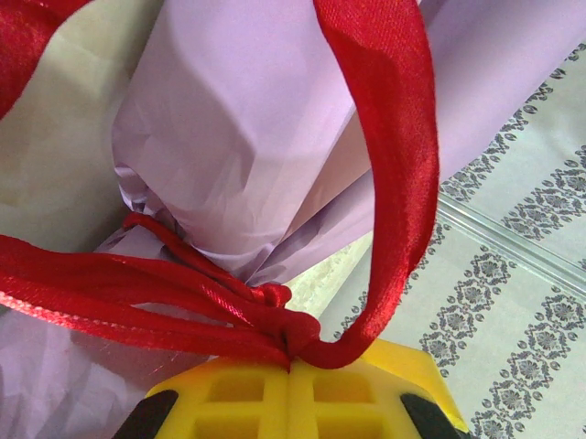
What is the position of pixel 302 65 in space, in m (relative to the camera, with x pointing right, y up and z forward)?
(0.003, 0.032, 0.074)

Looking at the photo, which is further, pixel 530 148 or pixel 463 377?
pixel 463 377

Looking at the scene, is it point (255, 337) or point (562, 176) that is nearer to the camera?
point (255, 337)

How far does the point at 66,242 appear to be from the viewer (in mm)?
108

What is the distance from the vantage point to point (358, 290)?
0.701 m

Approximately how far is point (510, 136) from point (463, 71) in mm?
457

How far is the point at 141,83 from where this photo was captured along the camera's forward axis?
7.9 centimetres

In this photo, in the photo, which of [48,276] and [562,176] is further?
[562,176]

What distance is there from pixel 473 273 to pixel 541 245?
122 mm

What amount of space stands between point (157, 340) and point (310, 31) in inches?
2.77

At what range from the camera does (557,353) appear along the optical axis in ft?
2.007

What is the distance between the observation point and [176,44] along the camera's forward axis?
0.071m

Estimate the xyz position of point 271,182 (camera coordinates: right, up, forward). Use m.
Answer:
(-0.004, 0.009, 0.083)

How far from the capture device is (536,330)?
0.628 meters

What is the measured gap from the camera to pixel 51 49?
7.7 centimetres

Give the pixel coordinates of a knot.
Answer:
(276,302)

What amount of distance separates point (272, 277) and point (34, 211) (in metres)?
0.069

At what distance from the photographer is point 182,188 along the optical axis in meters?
0.085

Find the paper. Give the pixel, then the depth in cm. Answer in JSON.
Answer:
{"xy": [248, 137], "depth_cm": 7.6}
